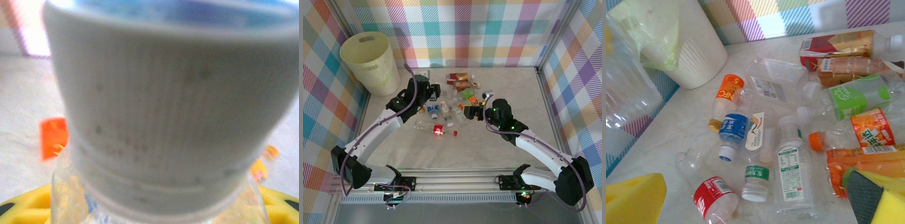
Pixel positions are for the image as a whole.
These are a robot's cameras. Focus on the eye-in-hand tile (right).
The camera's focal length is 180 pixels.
1. Exercise: find the lateral displacement from the fingertips to the plastic bottles near (792, 172).
For the plastic bottles near (792, 172): 5.3 cm to the right.
2. How far ahead, along the approach direction, is the plastic bottles near (792, 172) from the gripper fingers?
About 12.2 cm, forward only.
